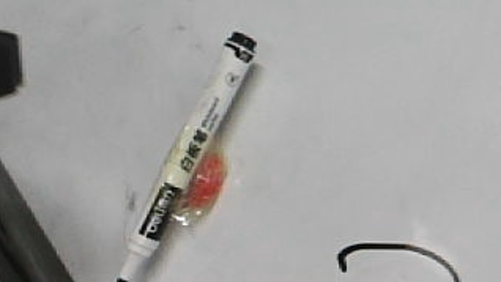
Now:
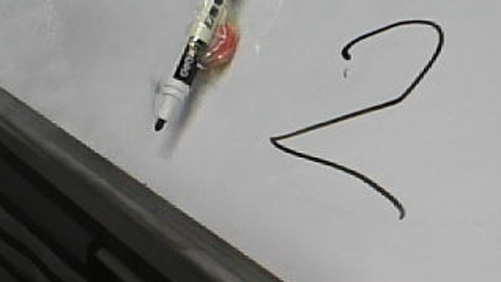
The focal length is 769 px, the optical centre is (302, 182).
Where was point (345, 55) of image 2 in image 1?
[341, 264]
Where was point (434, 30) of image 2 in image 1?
[450, 279]
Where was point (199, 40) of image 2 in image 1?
[173, 186]
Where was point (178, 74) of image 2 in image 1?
[145, 229]
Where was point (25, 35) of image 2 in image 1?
hidden
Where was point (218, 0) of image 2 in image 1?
[199, 137]
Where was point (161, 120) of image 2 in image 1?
[122, 280]
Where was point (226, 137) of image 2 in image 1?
out of view
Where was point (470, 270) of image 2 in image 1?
out of view
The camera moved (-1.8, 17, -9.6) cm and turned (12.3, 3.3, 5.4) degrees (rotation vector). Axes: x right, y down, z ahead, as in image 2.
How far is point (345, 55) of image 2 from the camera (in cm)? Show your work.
Same point in image 1: (341, 264)
Lens distortion: small
With the camera's turn undone = (341, 264) rotated by (-12.3, -3.3, -5.4) degrees = (313, 435)
Disparity in y = 435 − 55 = 380 px
Pixels from centre = 435 − 182 = 253 px
Depth = (focal length × move down − pixels from centre × move ahead) ÷ disparity = (769 × 17 − 253 × (-9.6)) ÷ 380 = (13073 − (-2428.8)) ÷ 380 = 15501.8 ÷ 380 = 40.8 cm
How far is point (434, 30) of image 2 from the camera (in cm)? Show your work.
Same point in image 1: (450, 279)
Lens distortion: small
With the camera's turn undone = (450, 279) rotated by (-12.3, -3.3, -5.4) degrees = (427, 439)
Disparity in y = 439 − 30 = 409 px
Pixels from centre = 439 − 182 = 257 px
Depth = (focal length × move down − pixels from centre × move ahead) ÷ disparity = (769 × 17 − 257 × (-9.6)) ÷ 409 = (13073 − (-2467.2)) ÷ 409 = 15540.2 ÷ 409 = 38.0 cm
